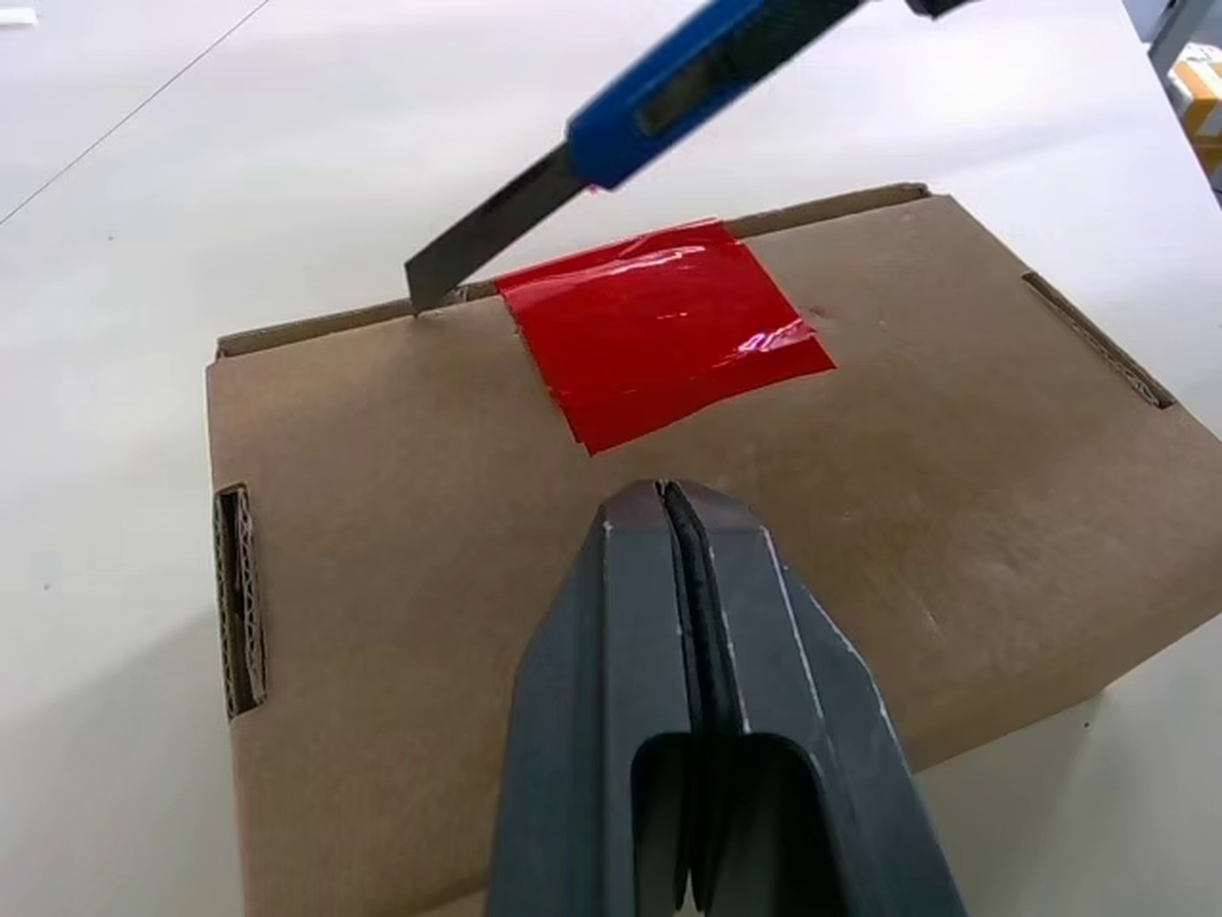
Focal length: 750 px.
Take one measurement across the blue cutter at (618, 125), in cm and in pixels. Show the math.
Real size ≈ 1.3 cm
Opposite edges: (597, 96), (648, 165)
Apparent size = √((648 - 597)² + (165 - 96)²) = 86 px
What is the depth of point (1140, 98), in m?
0.293
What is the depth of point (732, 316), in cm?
13.7
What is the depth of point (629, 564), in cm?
7.3
